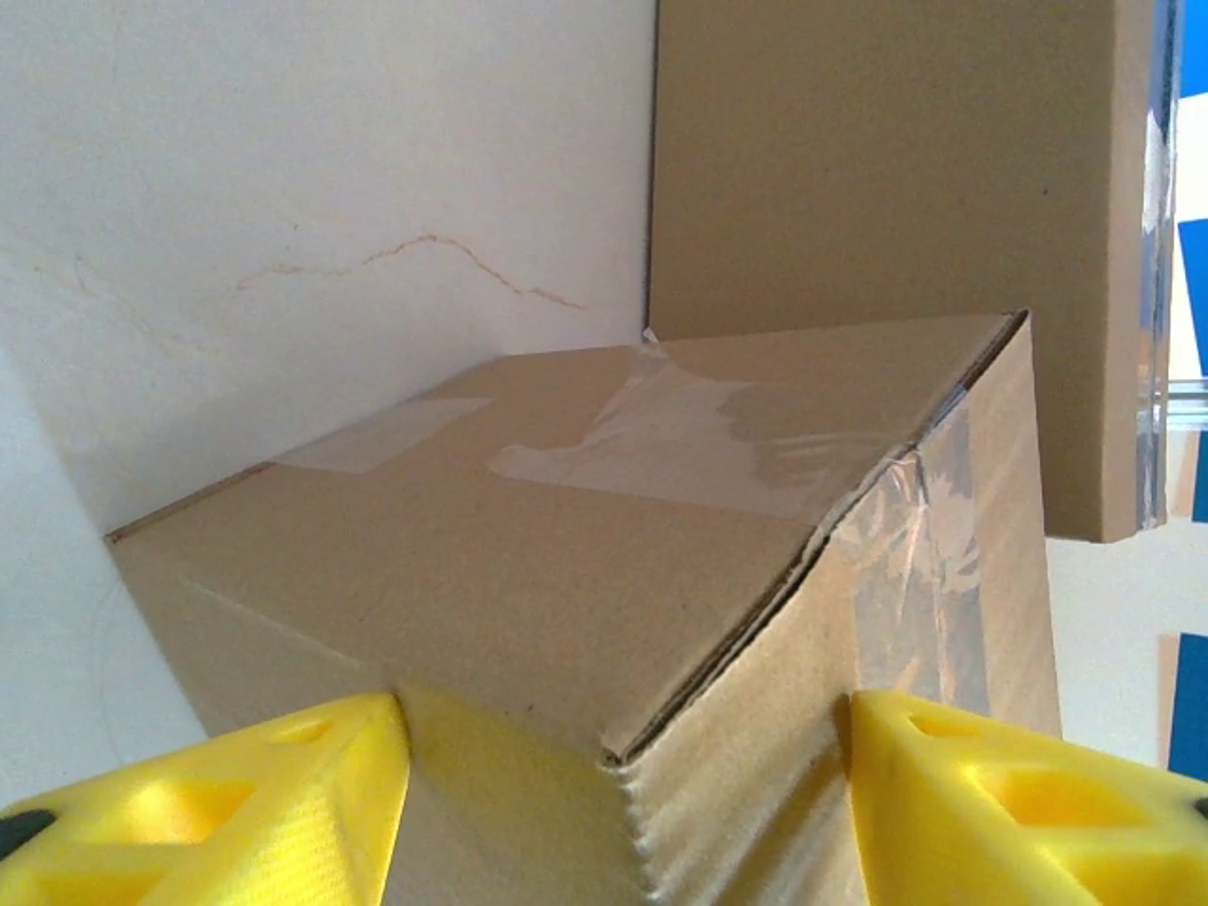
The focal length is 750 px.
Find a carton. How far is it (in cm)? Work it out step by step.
Position in the image: (886, 170)
Edges: (654, 265), (1141, 271)
Apparent size = sqrt((1141 - 654)^2 + (271 - 265)^2) = 487 px
Real size ≈ 16.2 cm
Depth = focal length * real size / apparent size = 750 * 16.2 / 487 = 24.9 cm
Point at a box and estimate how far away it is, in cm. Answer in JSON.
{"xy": [567, 548], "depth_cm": 10.3}
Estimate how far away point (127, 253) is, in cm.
17.5
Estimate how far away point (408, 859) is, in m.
0.112
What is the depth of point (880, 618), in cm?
9.9
